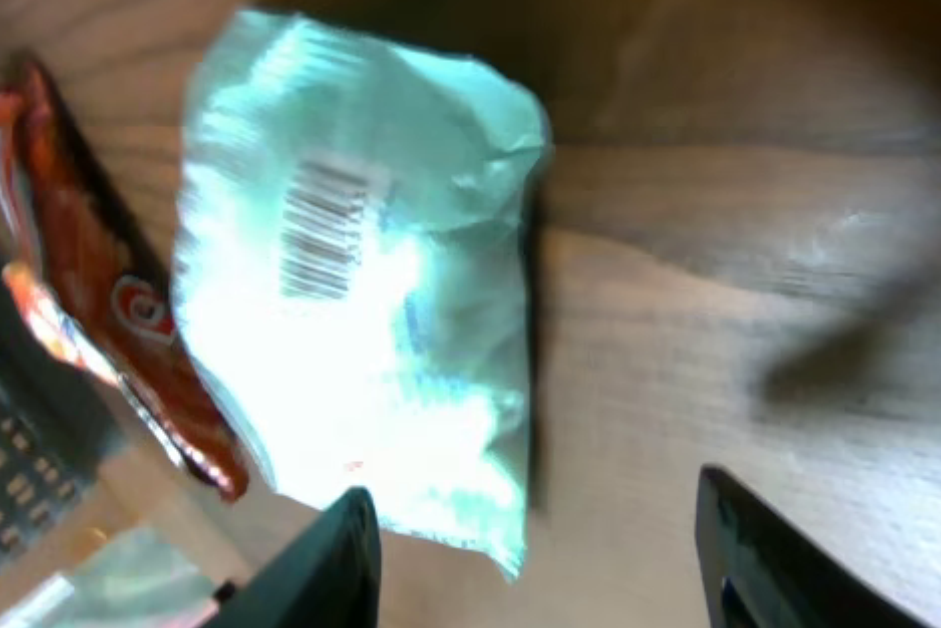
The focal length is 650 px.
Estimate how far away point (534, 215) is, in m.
0.107
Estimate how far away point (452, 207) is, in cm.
8.9
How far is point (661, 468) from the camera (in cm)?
12.2
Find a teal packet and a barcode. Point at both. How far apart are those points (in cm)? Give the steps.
Teal packet: pixel (370, 143), depth ≈ 8.6 cm
Barcode: pixel (330, 203), depth ≈ 8.6 cm
Gap in the image plane ≈ 1.0 cm
Depth gap = 8.6 - 8.6 = 0.0 cm
Straight-line distance = sqrt(gap in the image plane^2 + depth gap^2) = sqrt(1.0^2 + 0.0^2) = 1.0 cm
